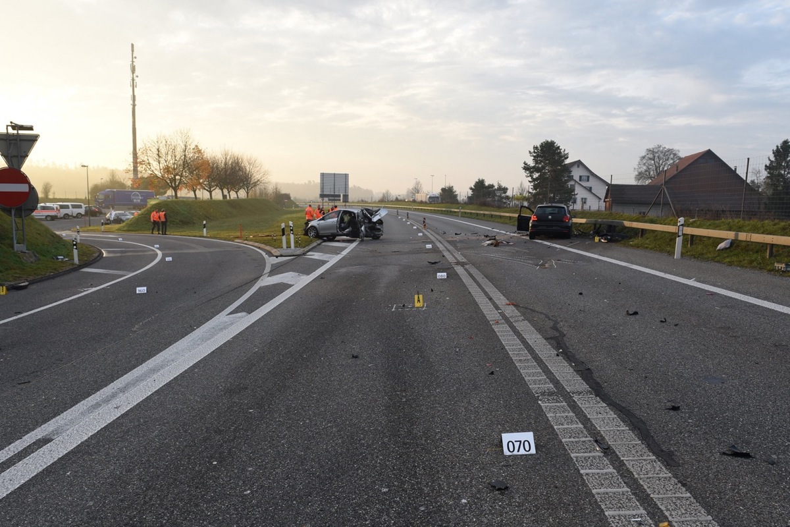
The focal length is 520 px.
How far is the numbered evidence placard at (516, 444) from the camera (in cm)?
347.1
